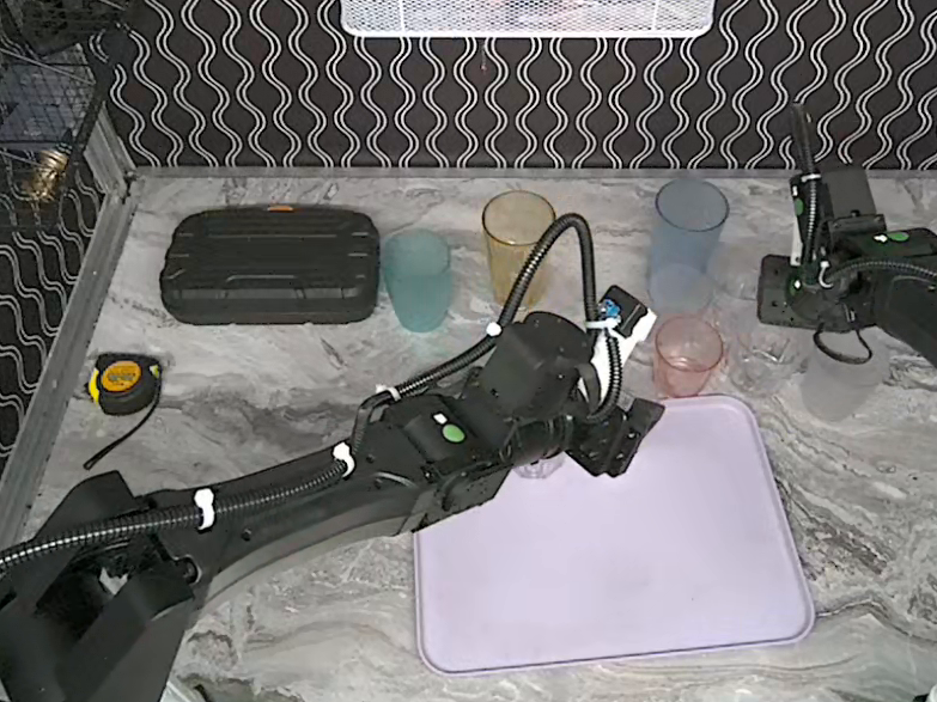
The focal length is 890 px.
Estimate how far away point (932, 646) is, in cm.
84.7
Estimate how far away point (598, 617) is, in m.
0.858
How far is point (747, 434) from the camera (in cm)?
97.5
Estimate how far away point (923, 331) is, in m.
0.625
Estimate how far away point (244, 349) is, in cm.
107.1
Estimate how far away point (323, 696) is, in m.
0.818
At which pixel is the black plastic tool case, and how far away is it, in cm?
(225, 266), 104.0 cm
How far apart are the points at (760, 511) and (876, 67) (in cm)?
58.9
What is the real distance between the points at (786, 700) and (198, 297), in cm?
74.2
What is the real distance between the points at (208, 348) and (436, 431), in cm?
54.6
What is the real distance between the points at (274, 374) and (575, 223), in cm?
52.7
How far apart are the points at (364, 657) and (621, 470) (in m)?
0.319
